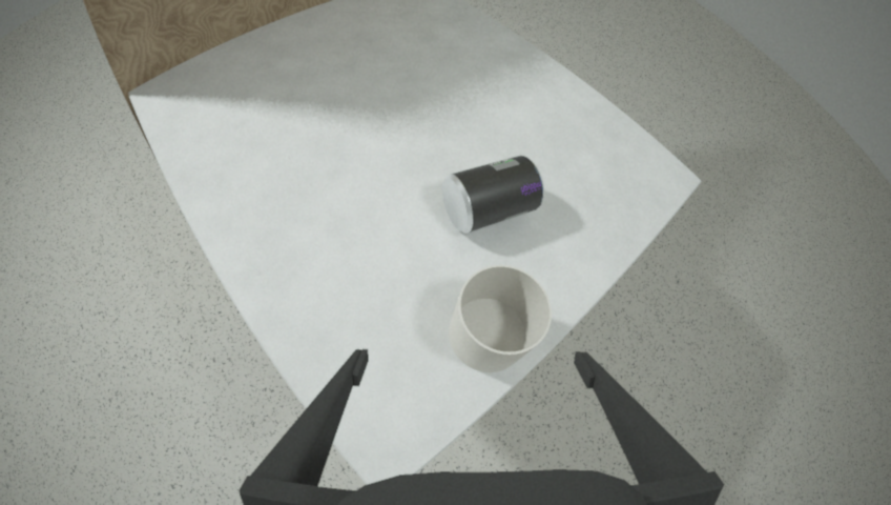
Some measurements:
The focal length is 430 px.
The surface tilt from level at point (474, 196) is 27 deg.
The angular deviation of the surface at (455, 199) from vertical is 0 deg.
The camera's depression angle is 60 deg.
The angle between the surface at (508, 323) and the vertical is 90 deg.
